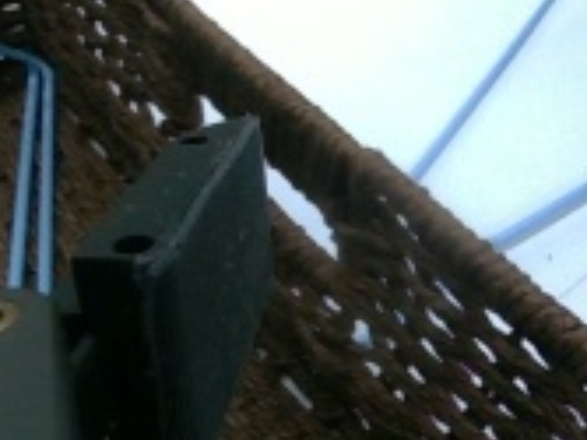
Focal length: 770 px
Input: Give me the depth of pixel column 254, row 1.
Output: About 44.0 cm.
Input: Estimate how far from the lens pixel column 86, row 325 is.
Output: The camera is 8.4 cm from pixel column 86, row 325.
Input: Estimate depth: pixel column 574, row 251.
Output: Looks like 31.3 cm.
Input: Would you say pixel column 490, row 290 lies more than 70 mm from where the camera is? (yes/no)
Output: Yes.
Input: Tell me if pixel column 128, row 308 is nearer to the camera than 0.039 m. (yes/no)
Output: No.
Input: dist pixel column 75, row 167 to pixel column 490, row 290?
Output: approx 22.6 cm
